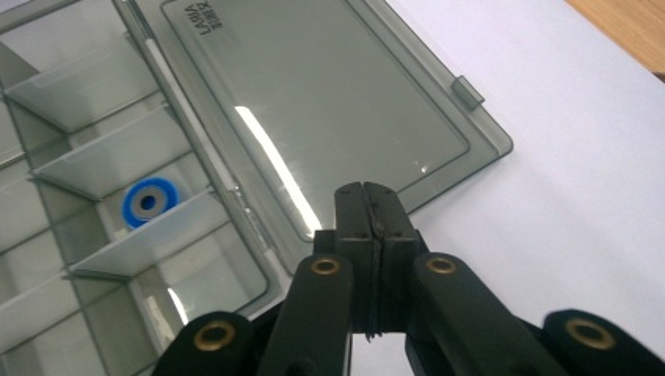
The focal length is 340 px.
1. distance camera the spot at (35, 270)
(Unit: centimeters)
17.2
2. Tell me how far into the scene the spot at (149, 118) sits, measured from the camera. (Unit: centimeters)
15.5
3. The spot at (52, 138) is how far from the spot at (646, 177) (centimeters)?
31.8
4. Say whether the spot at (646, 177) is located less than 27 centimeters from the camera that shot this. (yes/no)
Yes
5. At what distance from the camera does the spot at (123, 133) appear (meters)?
0.154
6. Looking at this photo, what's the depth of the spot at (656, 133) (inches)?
7.6
